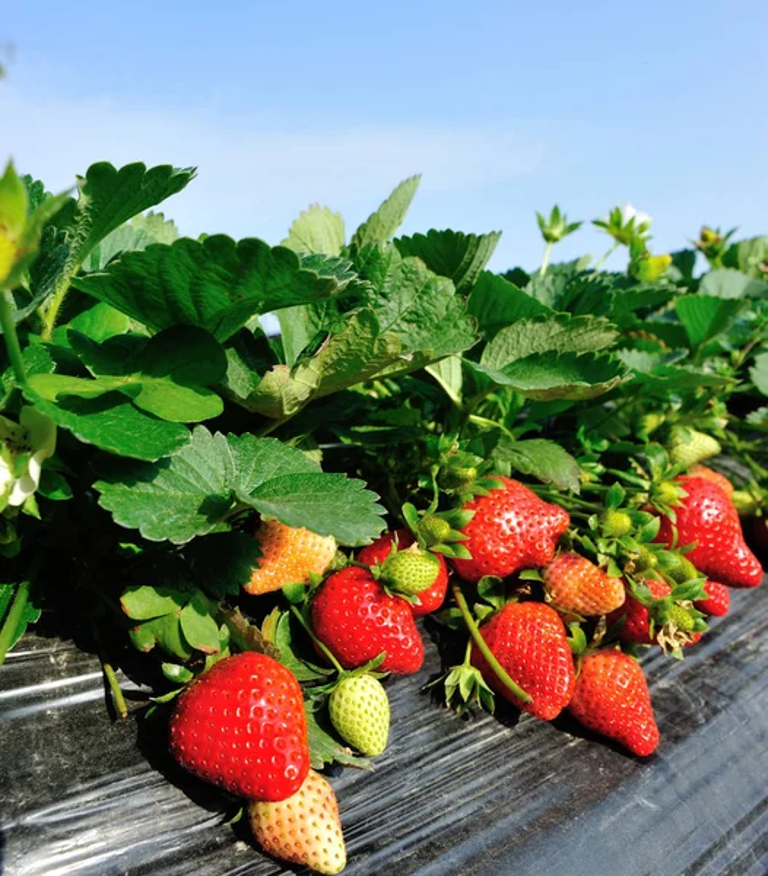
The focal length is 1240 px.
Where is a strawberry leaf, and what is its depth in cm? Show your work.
Position in the image: (235, 488)
Edge pixels: (95, 485), (375, 497)
Apparent size = sqrt((375 - 95)^2 + (497 - 485)^2) = 280 px
Physical size: about 8.0 cm
Distance from the camera = focal length * physical size / apparent size = 1240 * 8.0 / 280 = 35.4 cm
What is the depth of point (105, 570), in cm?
40.7
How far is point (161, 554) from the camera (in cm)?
38.6
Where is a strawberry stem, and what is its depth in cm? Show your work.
Position in the image: (486, 648)
Edge pixels: (451, 583), (520, 701)
Apparent size = sqrt((520 - 451)^2 + (701 - 583)^2) = 137 px
Physical size: about 4.6 cm
Distance from the camera = focal length * physical size / apparent size = 1240 * 4.6 / 137 = 41.6 cm
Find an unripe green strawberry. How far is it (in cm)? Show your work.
Position in the image: (302, 827)
Edge pixels: (254, 800), (345, 853)
Apparent size = sqrt((345 - 254)^2 + (853 - 800)^2) = 105 px
Physical size: about 3.0 cm
Distance from the camera = focal length * physical size / apparent size = 1240 * 3.0 / 105 = 35.4 cm
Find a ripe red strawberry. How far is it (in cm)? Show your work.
Position in the image: (244, 727)
Edge pixels: (210, 669), (283, 799)
Apparent size = sqrt((283 - 210)^2 + (799 - 669)^2) = 149 px
Physical size: about 4.3 cm
Distance from the camera = focal length * physical size / apparent size = 1240 * 4.3 / 149 = 35.8 cm
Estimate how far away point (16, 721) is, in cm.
37.4
